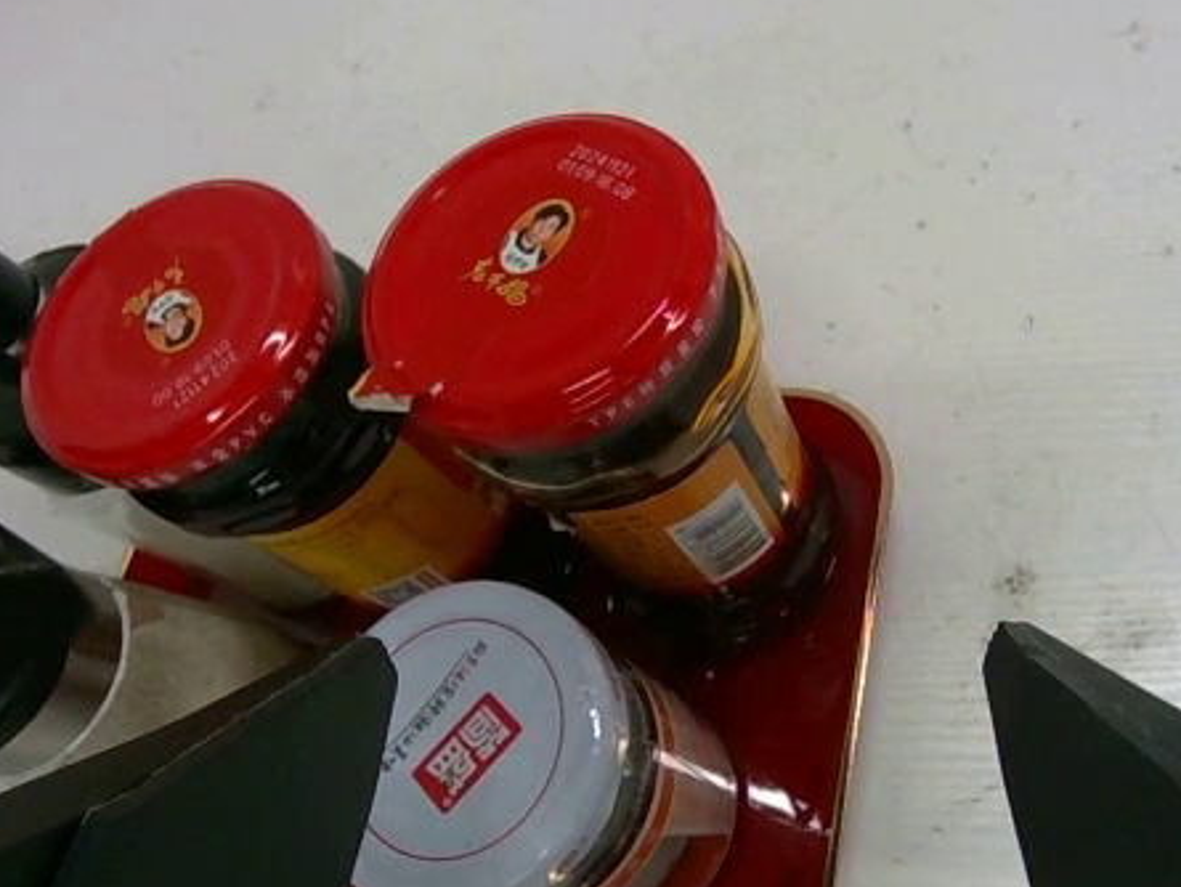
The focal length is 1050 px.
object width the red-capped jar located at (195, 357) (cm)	6.1
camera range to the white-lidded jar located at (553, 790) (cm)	18.1
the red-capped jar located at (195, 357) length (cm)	10.4
